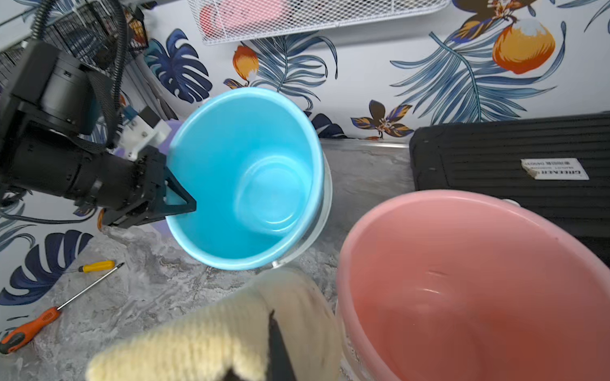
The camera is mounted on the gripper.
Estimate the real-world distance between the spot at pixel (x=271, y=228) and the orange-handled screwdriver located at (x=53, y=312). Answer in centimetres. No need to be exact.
~52 centimeters

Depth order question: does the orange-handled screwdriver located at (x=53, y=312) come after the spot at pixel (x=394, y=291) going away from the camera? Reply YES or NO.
YES

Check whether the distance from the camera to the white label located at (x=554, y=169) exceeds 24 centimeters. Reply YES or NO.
YES

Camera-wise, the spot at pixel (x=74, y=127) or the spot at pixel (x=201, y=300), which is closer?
the spot at pixel (x=74, y=127)

